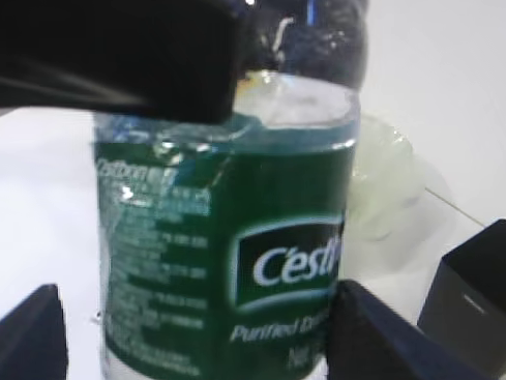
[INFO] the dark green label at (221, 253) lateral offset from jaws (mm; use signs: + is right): +6
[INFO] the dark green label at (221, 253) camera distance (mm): 99
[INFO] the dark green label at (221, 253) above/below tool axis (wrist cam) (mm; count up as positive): +21
